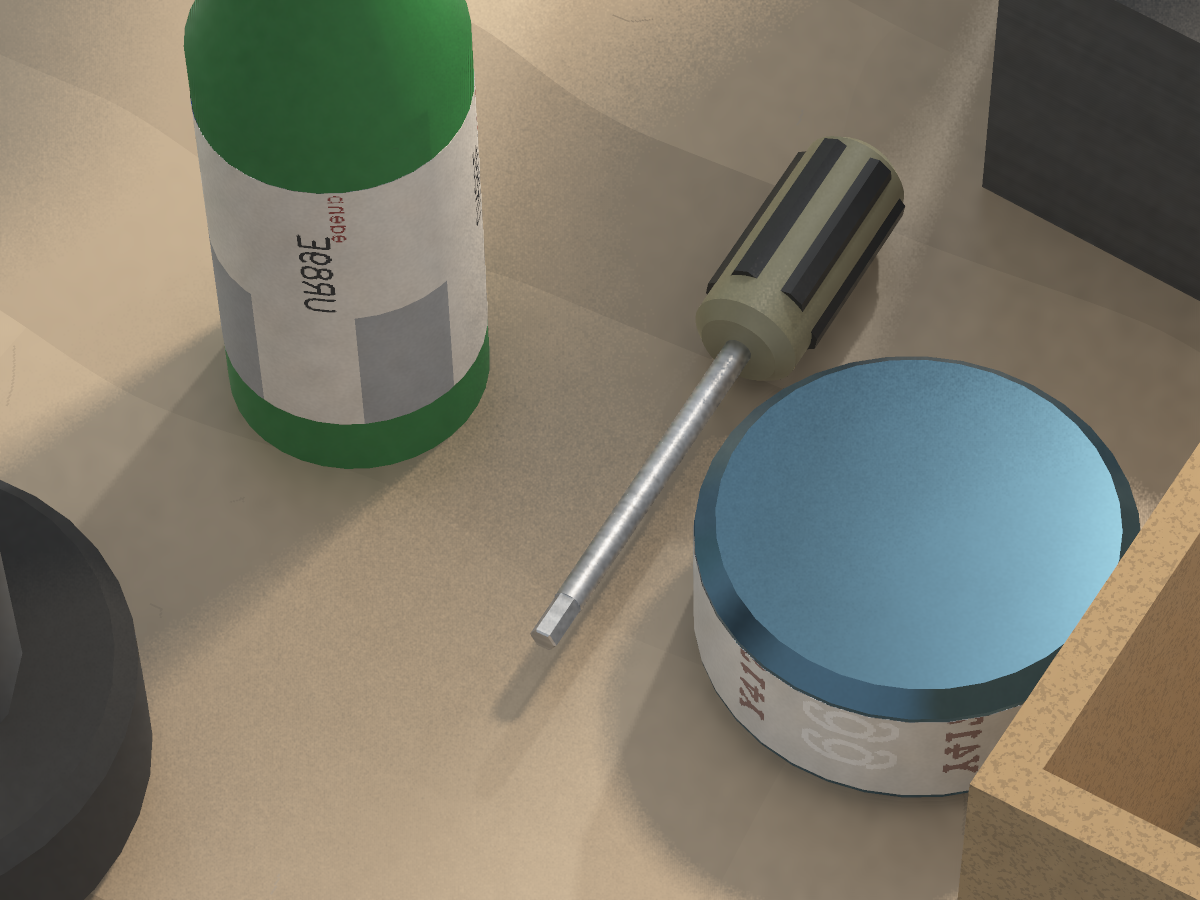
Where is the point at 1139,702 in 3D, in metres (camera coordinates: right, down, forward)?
(0.091, 0.042, 0.718)

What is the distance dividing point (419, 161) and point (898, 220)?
0.132 m

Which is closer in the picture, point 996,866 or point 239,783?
point 996,866

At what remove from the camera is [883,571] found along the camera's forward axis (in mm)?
801

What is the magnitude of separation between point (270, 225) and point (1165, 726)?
7.60 inches

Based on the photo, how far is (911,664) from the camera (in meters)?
0.788

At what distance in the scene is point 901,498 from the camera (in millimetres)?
811

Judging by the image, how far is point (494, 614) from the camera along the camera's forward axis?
2.751ft

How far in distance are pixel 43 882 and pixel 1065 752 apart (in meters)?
0.203

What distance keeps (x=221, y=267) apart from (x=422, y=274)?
0.041m

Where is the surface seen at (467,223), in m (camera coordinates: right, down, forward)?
(-0.026, -0.044, 0.823)

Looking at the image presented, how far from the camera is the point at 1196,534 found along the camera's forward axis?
701 millimetres

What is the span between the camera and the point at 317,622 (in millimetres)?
838

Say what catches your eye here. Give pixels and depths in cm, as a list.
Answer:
- screwdriver (759, 319): 85.3 cm

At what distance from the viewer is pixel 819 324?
864 millimetres

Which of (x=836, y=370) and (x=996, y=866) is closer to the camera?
(x=996, y=866)

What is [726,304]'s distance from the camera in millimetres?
856
